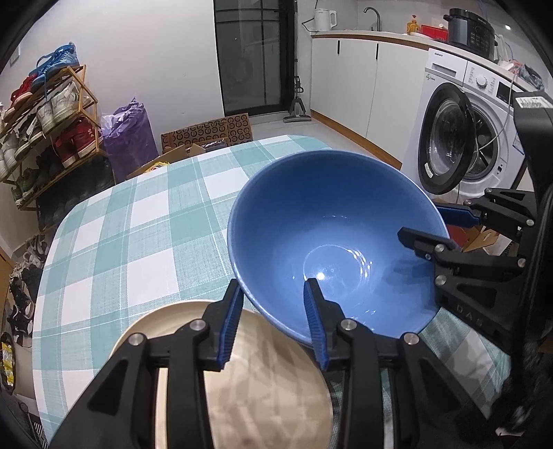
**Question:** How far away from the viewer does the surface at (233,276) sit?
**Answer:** I'd say 24.1 cm.

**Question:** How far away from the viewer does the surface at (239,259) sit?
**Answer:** I'd say 13.1 cm.

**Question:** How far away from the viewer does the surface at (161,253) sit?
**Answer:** I'd say 26.4 cm.

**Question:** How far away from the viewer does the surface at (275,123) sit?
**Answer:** I'd say 176.9 cm.

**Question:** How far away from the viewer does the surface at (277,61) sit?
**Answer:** I'd say 142.0 cm.

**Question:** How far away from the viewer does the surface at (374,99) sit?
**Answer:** I'd say 109.6 cm.

